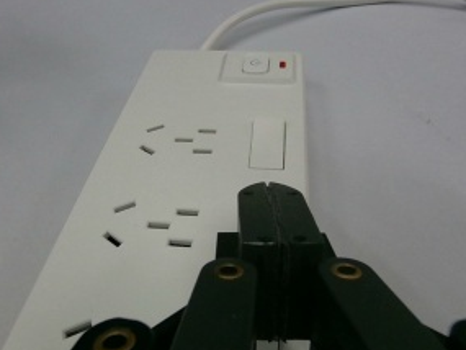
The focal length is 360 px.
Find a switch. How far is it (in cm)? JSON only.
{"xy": [267, 154], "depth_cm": 14.1}
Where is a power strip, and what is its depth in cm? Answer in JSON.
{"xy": [206, 138], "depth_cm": 15.0}
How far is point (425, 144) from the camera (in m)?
0.176
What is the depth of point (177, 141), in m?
0.149
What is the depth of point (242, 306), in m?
0.059
